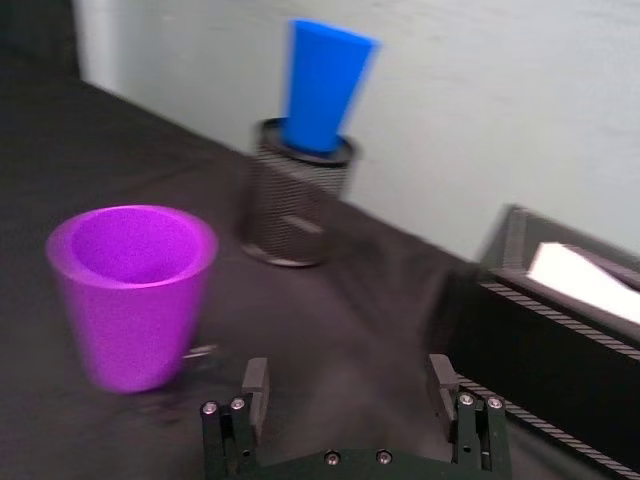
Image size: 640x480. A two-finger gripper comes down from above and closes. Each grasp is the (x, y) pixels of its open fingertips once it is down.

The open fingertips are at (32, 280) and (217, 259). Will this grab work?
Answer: Yes

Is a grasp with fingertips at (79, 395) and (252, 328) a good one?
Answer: No

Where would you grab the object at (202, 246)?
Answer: [[35, 293], [223, 285]]

